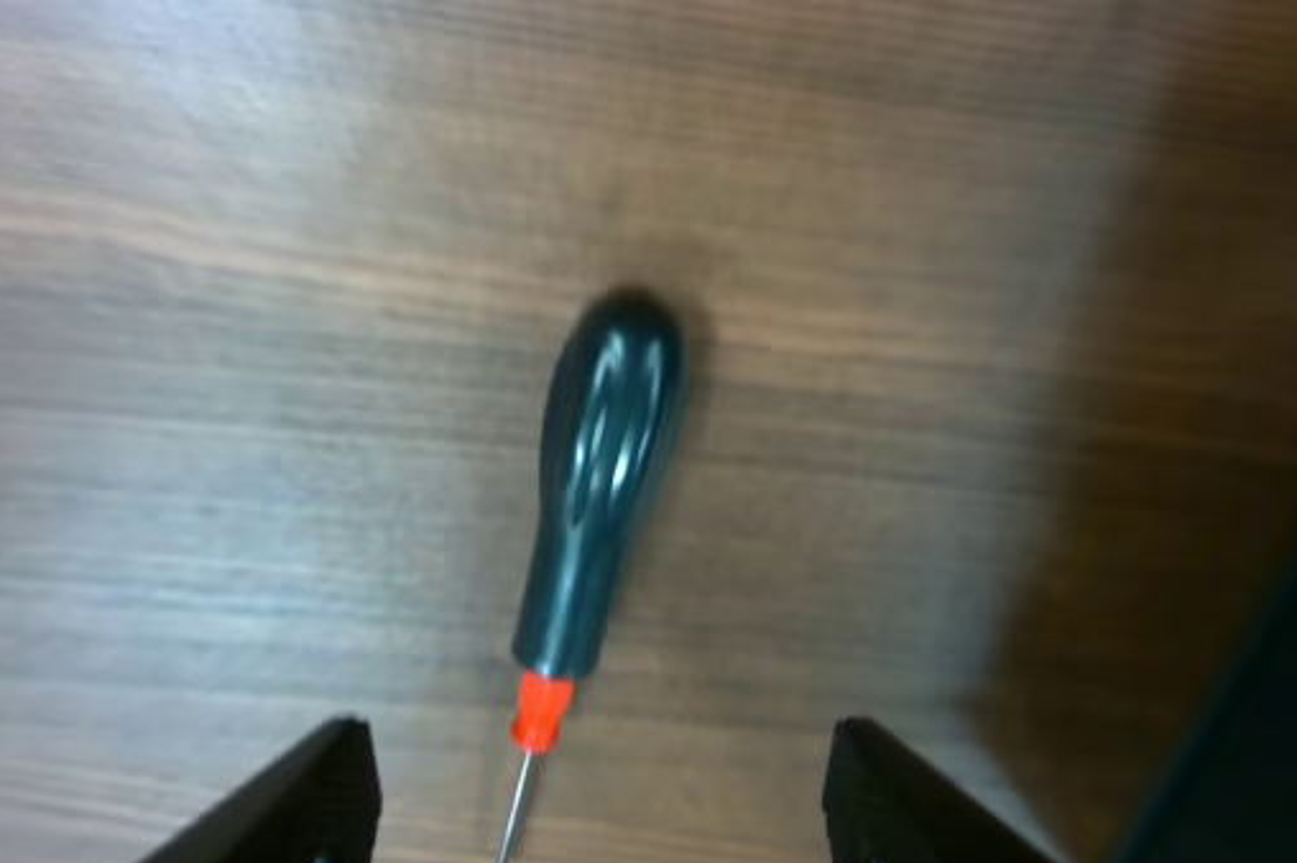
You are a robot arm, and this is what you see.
(1) What would you say the width of the rounded dark handle is? Measure in centimeters. Leave out the unit.
Solution: 2.1
(2) Depth estimate for the rounded dark handle, please. Measure in centimeters. Leave out the unit.
Solution: 13.5
